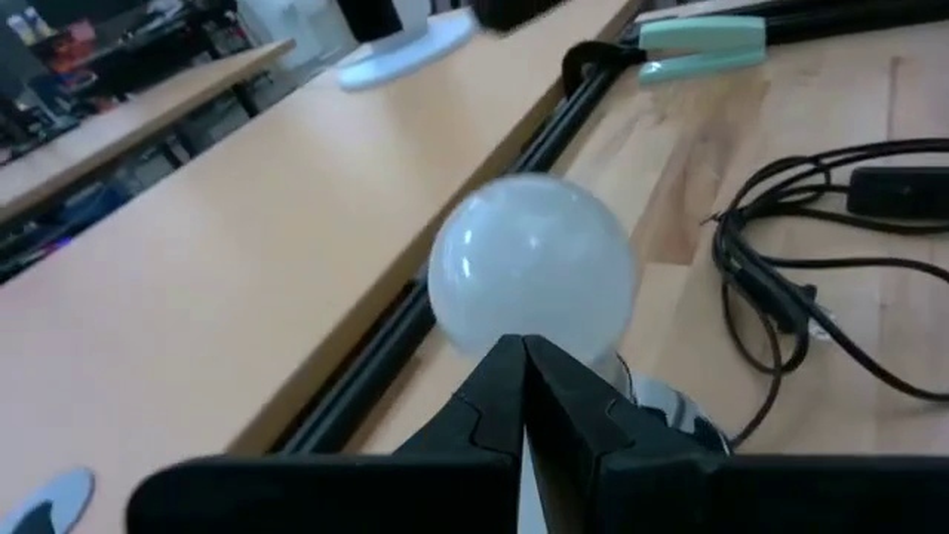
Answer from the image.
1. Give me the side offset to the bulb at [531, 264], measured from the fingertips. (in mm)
Close to 3 mm to the right.
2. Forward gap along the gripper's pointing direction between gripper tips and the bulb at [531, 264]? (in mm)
Around 15 mm to go.
